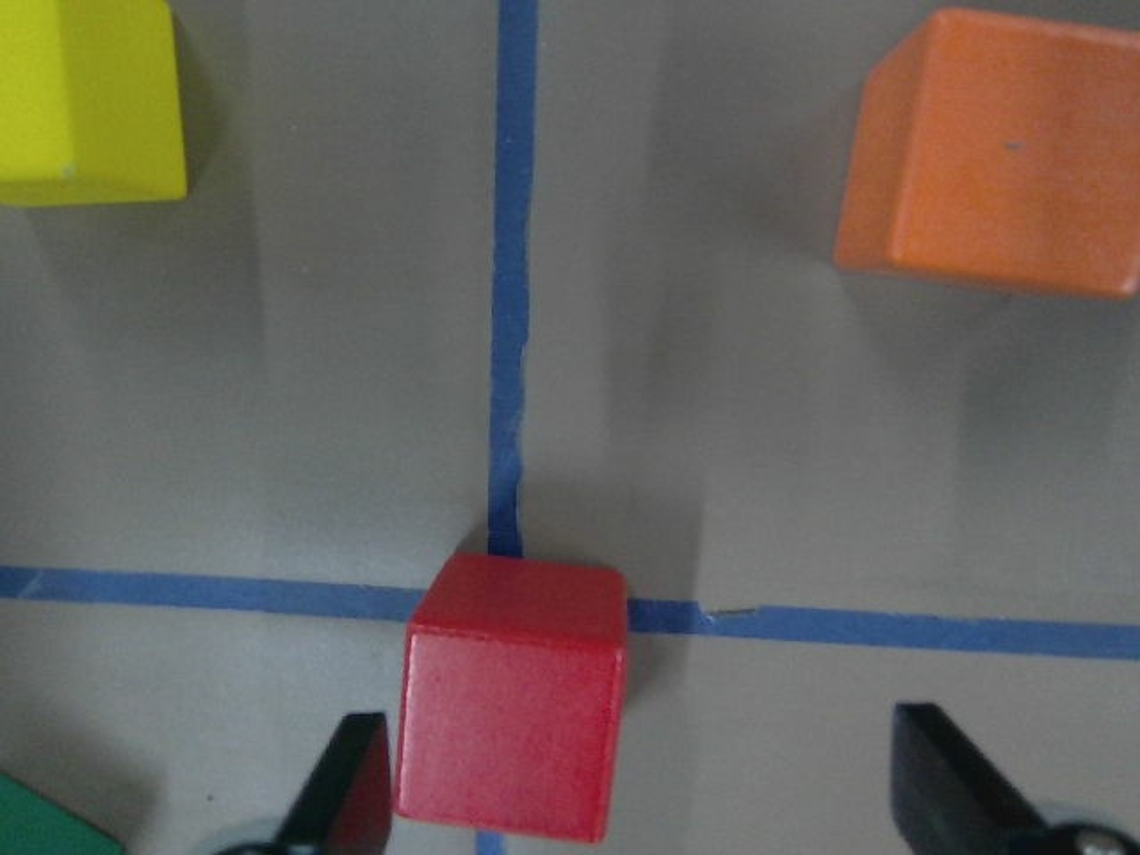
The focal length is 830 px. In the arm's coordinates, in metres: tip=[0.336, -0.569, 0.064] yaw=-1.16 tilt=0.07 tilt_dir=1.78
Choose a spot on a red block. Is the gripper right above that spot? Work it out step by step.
Red block: at (517, 642)
Spot straight below the gripper: (634, 675)
Gap right in the image ~ -0.026 m
Gap up in the image ~ 0.009 m
Image right, in the arm's axes = (cos(yaw), sin(yaw)) = (cos(-1.16), sin(-1.16)) = (0.399, -0.917)
Image up, in the arm's axes = (-sin(yaw), cos(yaw)) = (0.917, 0.399)
Move = gap right * image right + gap up * image up = -0.026 * (0.399, -0.917) + 0.009 * (0.917, 0.399) = (-0.002, 0.027) m
Target = tip + move = (0.336, -0.569) + (-0.002, 0.027) = (0.334, -0.542) m
Length of the move = sqrt((-0.002)**2 + 0.027**2) = 0.027 m
Lined up (within 0.02 m)? 0.027 >= 0.02, so no
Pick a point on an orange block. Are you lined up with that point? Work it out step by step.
Orange block: at (994, 177)
Spot straight below the gripper: (634, 675)
Gap right in the image ~ 0.071 m
Gap up in the image ~ 0.104 m
Image right, in the arm's axes = (cos(yaw), sin(yaw)) = (cos(-1.16), sin(-1.16)) = (0.399, -0.917)
Image up, in the arm's axes = (-sin(yaw), cos(yaw)) = (0.917, 0.399)
Move = gap right * image right + gap up * image up = 0.071 * (0.399, -0.917) + 0.104 * (0.917, 0.399) = (0.124, -0.024) m
Target = tip + move = (0.336, -0.569) + (0.124, -0.024) = (0.460, -0.593) m
Length of the move = sqrt(0.124**2 + (-0.024)**2) = 0.126 m
Lined up (within 0.02 m)? 0.126 >= 0.02, so no
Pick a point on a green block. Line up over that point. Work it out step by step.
Green block: at (38, 827)
Spot straight below the gripper: (634, 675)
Gap right in the image ~ -0.177 m
Gap up in the image ~ -0.065 m
Image right, in the arm's axes = (cos(yaw), sin(yaw)) = (cos(-1.16), sin(-1.16)) = (0.399, -0.917)
Image up, in the arm's axes = (-sin(yaw), cos(yaw)) = (0.917, 0.399)
Move = gap right * image right + gap up * image up = -0.177 * (0.399, -0.917) + (-0.065) * (0.917, 0.399) = (-0.130, 0.136) m
Target = tip + move = (0.336, -0.569) + (-0.130, 0.136) = (0.206, -0.433) m
Length of the move = sqrt((-0.130)**2 + 0.136**2) = 0.188 m
Lined up already (within 0.02 m)? 0.188 >= 0.02, so no
